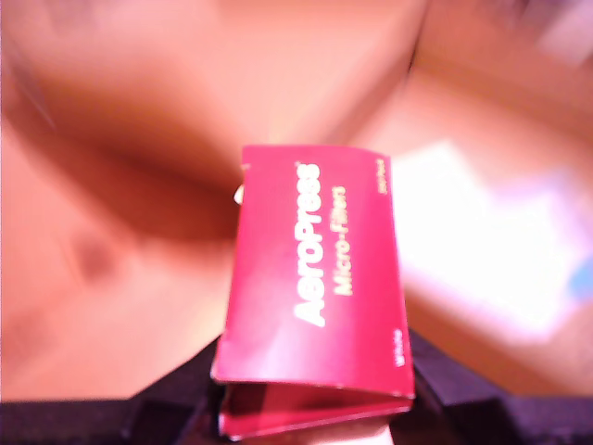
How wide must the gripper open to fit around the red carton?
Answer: approximately 3.5 cm
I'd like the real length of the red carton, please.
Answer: approximately 6.1 cm
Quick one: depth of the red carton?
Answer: approximately 7.7 cm
